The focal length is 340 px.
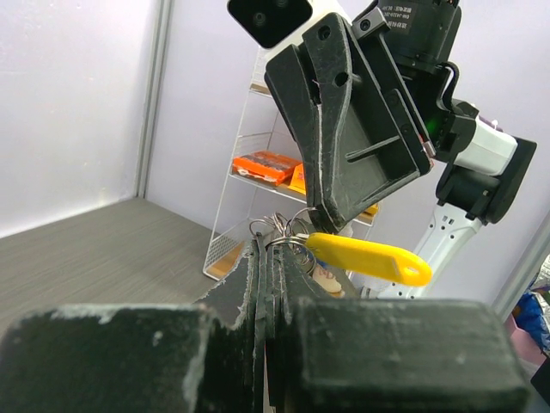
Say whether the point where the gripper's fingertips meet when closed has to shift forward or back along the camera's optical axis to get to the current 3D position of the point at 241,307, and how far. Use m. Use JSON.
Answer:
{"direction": "back", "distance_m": 0.073}

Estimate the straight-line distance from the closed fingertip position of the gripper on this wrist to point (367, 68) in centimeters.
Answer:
11.1

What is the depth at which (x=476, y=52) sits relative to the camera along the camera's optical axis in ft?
2.200

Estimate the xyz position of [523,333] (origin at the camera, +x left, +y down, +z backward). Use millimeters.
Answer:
(-570, 287, -767)

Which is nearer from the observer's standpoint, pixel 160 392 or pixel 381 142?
pixel 160 392

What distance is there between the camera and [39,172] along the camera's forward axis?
2.399 ft

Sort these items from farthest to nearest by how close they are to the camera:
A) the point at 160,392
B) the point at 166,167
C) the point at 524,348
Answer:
the point at 166,167 → the point at 524,348 → the point at 160,392

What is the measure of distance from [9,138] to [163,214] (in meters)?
0.403

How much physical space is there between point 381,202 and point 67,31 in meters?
0.776

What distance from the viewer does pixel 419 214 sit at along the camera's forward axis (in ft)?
2.609

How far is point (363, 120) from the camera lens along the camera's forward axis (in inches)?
7.31

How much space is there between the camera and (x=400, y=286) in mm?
535

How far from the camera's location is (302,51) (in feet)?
0.619

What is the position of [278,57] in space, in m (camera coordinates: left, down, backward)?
(-0.001, -0.087, -0.193)

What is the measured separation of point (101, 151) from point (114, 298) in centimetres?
43.4

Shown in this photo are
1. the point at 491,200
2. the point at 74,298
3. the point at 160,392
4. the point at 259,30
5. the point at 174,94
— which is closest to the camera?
the point at 160,392

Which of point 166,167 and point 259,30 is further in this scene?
point 166,167

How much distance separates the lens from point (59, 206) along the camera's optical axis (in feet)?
2.642

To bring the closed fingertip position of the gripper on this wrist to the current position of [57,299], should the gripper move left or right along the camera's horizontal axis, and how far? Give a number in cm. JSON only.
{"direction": "left", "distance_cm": 36.9}

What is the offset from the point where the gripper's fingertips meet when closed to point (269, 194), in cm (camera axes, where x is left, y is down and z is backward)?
(1.3, -5.5, -72.4)

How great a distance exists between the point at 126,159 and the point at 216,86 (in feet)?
1.092

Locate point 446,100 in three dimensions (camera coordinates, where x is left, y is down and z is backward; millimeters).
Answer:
(-146, -93, -287)

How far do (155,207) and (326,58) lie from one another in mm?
900

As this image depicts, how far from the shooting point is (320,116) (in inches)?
6.58

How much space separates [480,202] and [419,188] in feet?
0.994

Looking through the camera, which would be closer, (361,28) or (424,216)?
(361,28)

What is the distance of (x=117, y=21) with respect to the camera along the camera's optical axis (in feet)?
2.536
